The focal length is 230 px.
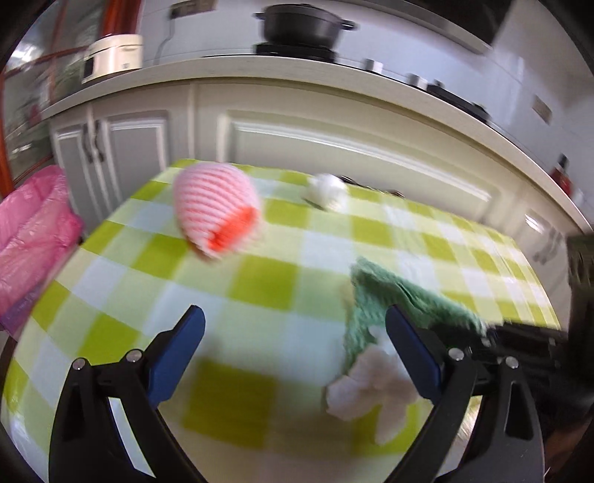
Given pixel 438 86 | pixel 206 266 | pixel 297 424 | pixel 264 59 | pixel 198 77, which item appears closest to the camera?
pixel 297 424

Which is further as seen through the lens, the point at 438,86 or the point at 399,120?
the point at 438,86

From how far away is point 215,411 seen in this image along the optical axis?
4.50 inches

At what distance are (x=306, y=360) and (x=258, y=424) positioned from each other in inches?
2.39

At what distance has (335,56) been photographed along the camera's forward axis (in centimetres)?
40.8

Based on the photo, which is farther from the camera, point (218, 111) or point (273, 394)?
point (218, 111)

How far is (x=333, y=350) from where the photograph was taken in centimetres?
16.3

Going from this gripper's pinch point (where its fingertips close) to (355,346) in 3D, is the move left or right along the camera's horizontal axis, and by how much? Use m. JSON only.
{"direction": "right", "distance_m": 0.046}

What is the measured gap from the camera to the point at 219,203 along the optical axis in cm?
19.0

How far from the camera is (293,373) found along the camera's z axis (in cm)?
14.5

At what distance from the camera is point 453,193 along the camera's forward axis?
1.264ft

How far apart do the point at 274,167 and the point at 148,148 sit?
12.47 inches

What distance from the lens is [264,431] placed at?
110 mm

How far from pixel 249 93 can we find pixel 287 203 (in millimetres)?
222

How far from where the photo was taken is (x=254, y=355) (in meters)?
0.152

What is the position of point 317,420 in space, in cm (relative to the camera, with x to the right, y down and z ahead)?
(1.4, 11.8, 12.0)

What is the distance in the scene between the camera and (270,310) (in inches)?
7.21

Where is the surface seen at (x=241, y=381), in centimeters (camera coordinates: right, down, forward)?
(-3.8, 9.4, 13.5)

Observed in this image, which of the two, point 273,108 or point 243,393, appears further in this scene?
point 273,108

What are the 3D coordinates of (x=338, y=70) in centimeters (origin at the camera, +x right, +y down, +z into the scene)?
(6.3, -26.2, 27.0)

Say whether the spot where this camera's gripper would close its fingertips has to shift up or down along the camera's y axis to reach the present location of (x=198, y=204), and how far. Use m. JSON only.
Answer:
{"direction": "up", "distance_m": 0.069}

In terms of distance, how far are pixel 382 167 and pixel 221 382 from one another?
0.408 m

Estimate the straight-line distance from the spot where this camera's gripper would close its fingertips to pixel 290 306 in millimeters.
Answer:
62

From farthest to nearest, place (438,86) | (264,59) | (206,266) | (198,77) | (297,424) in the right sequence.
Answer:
(438,86), (198,77), (264,59), (206,266), (297,424)

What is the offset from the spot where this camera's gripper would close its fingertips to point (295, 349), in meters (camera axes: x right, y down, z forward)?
(-0.001, 0.044, 0.030)

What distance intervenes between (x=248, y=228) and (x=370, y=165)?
279mm

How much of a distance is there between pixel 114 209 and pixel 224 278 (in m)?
0.660
